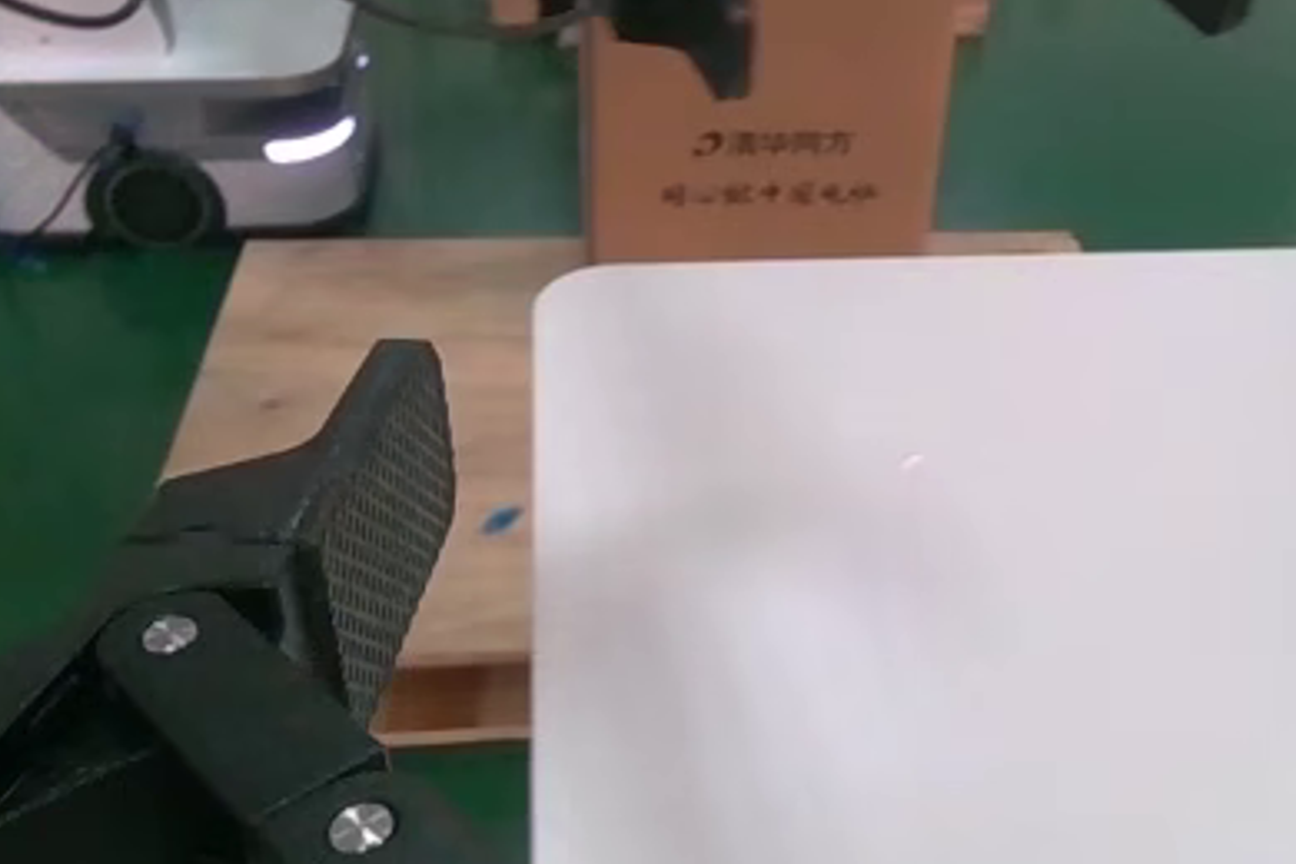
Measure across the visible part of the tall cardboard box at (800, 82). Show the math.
Real size ≈ 41.7 cm
Endpoints: (583, 87), (948, 79)
Size in the image = √((948 - 583)² + (87 - 79)²) = 365 px
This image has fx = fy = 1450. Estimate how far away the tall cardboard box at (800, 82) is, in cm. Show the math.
Depth = focal length × real size / size in the image = 1450 × 41.7 / 365 = 165.7 cm
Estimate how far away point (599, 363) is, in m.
0.813
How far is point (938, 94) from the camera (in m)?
1.684
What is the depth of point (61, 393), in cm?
216.0
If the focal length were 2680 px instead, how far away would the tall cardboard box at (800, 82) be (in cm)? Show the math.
Depth = focal length × real size / size in the image = 2680 × 41.7 / 365 = 306.2 cm
